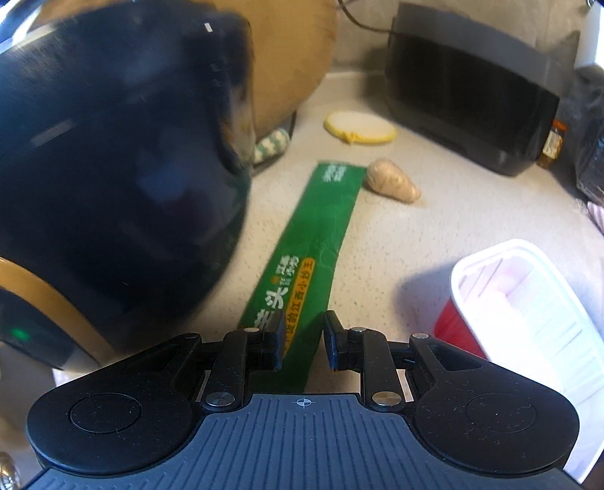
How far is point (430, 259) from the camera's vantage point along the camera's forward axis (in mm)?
236

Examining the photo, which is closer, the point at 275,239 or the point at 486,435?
the point at 486,435

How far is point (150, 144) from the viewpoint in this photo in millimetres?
76

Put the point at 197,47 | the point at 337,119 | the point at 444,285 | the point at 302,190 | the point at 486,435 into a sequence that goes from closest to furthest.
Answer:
the point at 486,435
the point at 197,47
the point at 444,285
the point at 302,190
the point at 337,119

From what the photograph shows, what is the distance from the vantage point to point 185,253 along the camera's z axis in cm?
11.2

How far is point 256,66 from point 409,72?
10.44 inches

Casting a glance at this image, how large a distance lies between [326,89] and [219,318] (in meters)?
0.48

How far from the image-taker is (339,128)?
38.7 cm

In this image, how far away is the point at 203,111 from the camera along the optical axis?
89mm

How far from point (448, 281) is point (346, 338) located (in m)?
0.16

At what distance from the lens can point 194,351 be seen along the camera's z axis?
0.08m

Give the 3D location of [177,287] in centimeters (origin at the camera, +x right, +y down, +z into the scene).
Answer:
(-5.6, 1.8, 11.7)

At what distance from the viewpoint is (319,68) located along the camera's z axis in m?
0.29

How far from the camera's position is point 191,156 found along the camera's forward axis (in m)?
0.09

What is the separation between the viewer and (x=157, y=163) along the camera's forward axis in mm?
81

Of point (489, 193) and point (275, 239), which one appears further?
point (489, 193)

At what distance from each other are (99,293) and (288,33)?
32.4 centimetres

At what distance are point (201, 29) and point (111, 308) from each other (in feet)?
0.35

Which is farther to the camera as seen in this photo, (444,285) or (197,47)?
(444,285)

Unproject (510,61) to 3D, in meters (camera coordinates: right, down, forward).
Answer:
(0.284, -0.253, 0.241)

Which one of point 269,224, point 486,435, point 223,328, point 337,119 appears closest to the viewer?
point 486,435

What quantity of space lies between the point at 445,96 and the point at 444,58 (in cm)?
6.3

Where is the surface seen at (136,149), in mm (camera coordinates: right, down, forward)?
(-51, -30, 72)
